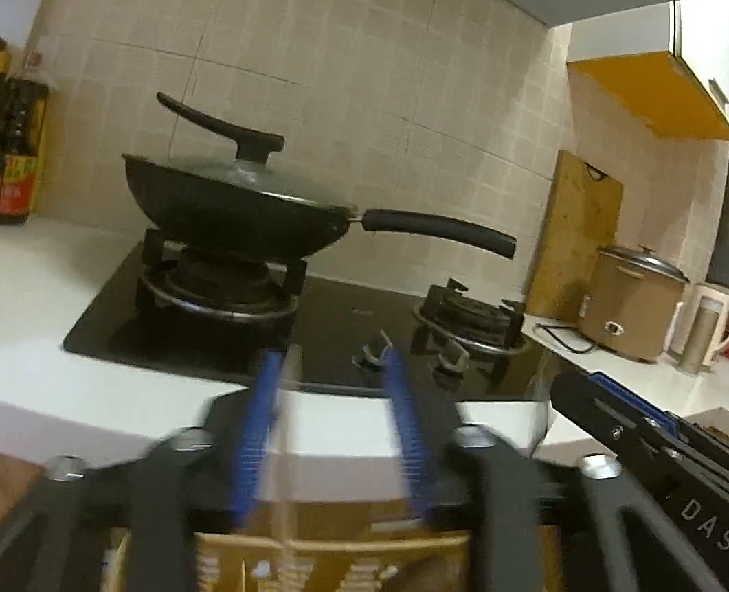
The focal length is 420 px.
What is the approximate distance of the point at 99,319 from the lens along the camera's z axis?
350mm

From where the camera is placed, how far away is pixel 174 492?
0.204 ft

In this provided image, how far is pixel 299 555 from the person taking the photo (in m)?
0.161

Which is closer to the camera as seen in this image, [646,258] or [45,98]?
[45,98]

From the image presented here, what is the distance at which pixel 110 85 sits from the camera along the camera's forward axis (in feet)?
2.017

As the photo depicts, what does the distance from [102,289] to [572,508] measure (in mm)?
486

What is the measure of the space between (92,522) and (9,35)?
2.990 feet

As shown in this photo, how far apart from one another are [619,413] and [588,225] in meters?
1.110

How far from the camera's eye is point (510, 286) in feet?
3.513

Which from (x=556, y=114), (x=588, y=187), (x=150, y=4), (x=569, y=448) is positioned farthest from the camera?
(x=588, y=187)

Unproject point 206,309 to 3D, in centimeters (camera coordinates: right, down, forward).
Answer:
(-17.9, 1.7, 45.6)

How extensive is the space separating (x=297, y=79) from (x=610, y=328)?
87.5 cm

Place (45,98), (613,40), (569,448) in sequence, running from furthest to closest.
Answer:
1. (613,40)
2. (45,98)
3. (569,448)

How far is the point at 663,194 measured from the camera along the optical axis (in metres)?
1.132

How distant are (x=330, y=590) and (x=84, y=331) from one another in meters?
0.295

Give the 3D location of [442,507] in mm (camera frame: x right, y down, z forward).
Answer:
(15, 39, 70)

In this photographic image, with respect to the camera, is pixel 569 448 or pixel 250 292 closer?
pixel 569 448

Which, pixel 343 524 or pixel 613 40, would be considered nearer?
pixel 343 524

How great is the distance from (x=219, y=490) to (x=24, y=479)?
0.993 ft

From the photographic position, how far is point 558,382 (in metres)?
0.162

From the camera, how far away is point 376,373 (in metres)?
0.439

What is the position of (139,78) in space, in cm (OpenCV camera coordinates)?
(-41.9, -40.2, 63.2)

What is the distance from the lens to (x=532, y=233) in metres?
1.046
